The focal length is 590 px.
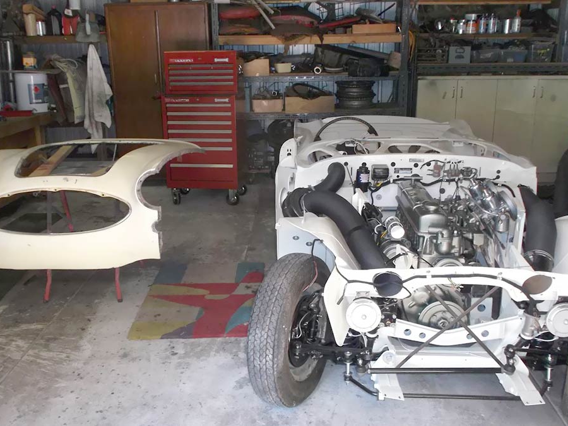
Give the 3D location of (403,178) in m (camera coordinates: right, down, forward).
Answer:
(0.59, -0.17, 2.89)

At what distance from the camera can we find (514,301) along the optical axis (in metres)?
2.18

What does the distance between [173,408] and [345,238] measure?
3.22 ft

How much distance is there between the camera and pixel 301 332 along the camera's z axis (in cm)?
230

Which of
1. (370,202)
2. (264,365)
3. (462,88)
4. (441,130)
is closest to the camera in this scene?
(264,365)

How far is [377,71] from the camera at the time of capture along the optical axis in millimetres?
5857

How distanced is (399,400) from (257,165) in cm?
426

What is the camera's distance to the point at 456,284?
229cm

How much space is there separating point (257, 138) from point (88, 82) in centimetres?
184

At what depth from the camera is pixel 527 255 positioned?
7.21 feet

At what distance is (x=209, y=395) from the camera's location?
2.46 meters

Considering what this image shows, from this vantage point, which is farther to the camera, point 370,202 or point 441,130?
point 441,130

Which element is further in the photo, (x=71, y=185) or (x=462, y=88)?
(x=462, y=88)

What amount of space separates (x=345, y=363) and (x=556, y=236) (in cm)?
93

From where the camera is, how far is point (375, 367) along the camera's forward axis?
7.11 ft

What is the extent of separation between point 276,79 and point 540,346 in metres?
4.15

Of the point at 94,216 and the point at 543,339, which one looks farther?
the point at 94,216

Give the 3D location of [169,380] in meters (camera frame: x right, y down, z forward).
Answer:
(-0.50, 0.74, 2.57)

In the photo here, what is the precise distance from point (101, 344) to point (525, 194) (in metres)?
2.08

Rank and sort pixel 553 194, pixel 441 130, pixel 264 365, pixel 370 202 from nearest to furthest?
pixel 264 365
pixel 370 202
pixel 441 130
pixel 553 194

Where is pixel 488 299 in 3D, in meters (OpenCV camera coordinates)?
(0.85, 0.36, 2.44)

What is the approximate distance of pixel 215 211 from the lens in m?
5.18

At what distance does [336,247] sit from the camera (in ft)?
6.86
